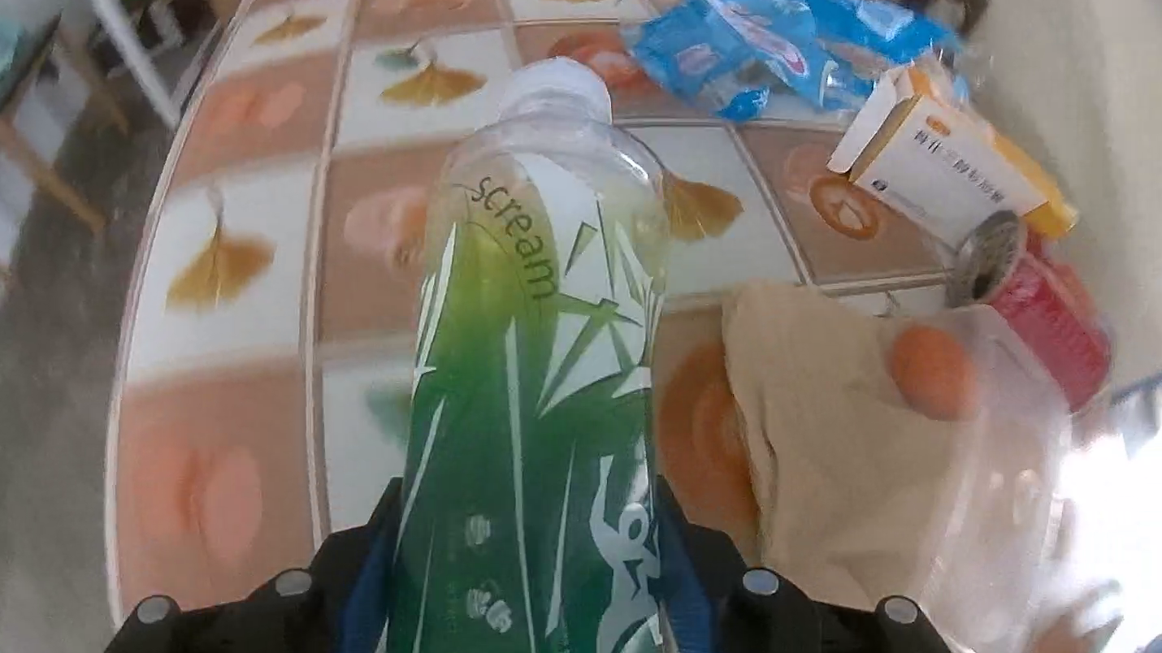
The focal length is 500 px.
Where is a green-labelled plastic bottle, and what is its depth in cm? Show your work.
Position in the image: (526, 336)
Edge pixels: (406, 462), (652, 463)
Size in the image = √((652 - 406)² + (463 - 462)²) = 246 px
Physical size ≈ 5.1 cm
Depth = focal length × physical size / size in the image = 500 × 5.1 / 246 = 10.4 cm
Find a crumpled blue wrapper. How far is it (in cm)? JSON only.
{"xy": [739, 49], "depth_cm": 20.2}
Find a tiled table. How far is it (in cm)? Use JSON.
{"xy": [227, 482], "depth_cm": 14.3}
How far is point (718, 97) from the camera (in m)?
0.219
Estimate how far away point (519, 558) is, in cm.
8.7
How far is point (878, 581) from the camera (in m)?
0.128
